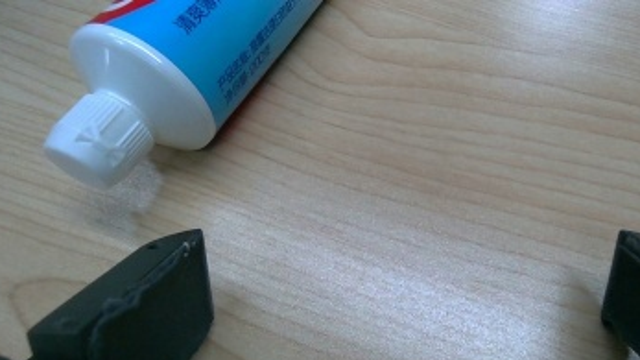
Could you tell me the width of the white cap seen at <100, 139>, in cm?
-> 2.1 cm
